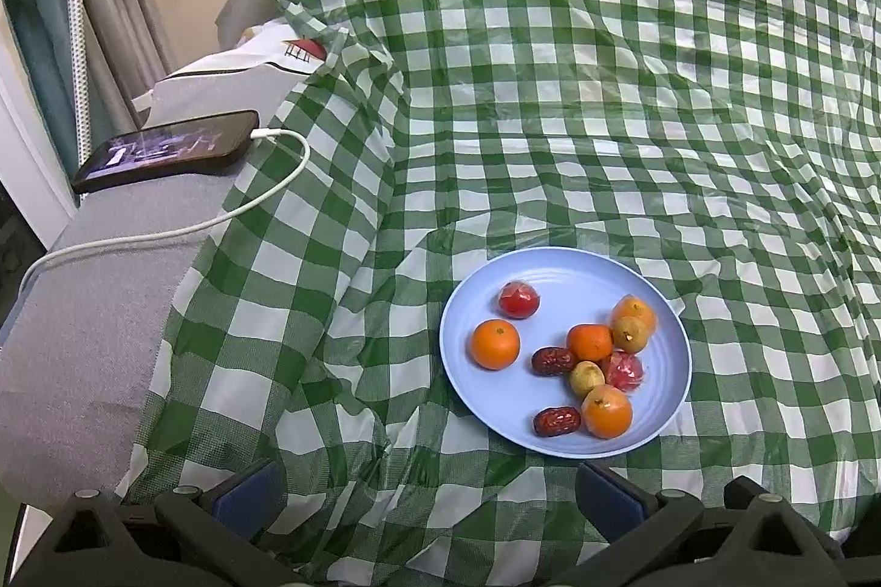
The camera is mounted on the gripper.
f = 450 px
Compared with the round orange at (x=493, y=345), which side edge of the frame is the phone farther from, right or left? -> Right
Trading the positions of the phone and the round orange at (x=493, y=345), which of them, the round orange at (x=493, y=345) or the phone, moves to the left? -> The round orange
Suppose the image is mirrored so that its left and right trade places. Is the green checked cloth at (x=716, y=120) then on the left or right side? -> Left
